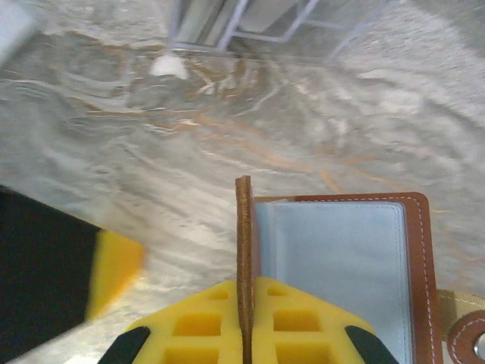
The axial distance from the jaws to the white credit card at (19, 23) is 0.135 m.
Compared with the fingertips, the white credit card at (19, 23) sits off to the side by 0.137 m left.
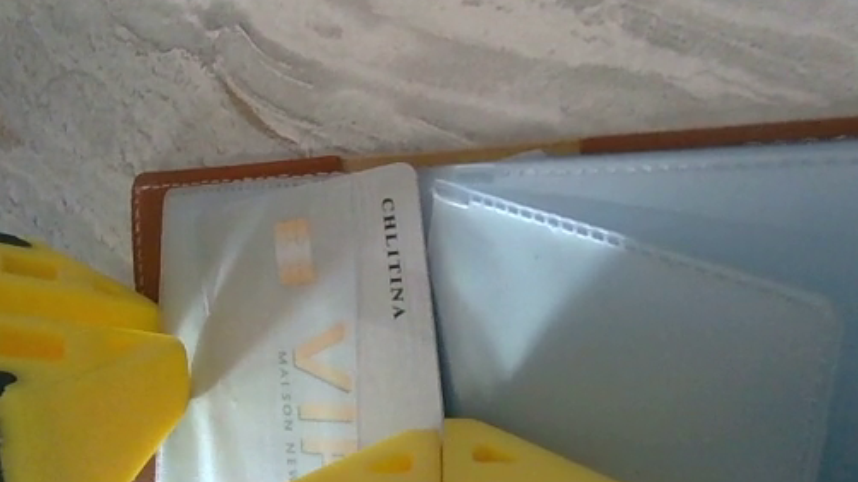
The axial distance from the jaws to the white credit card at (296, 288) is 0.027 m.
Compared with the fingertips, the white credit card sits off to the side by 0.024 m left.
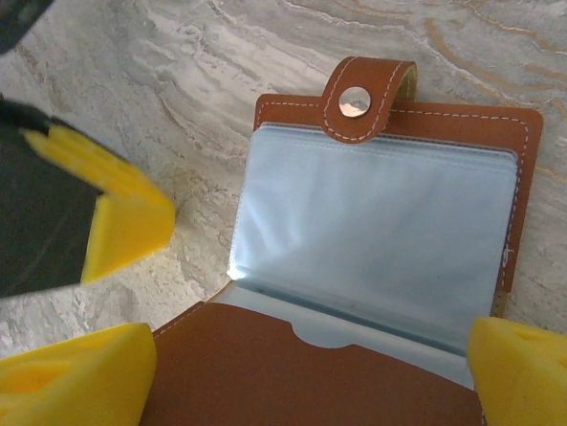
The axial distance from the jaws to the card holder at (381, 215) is 0.042 m.
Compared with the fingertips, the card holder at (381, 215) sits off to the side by 0.024 m right.
